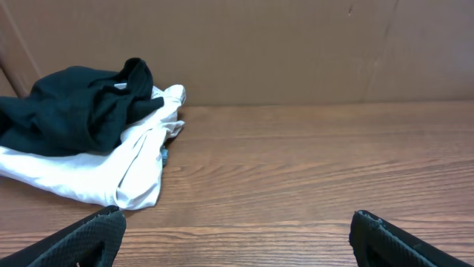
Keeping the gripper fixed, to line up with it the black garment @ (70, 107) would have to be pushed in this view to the right.
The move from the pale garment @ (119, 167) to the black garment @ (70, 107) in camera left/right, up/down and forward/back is 5.1 centimeters to the left, 7.9 centimeters up and 2.5 centimeters back.
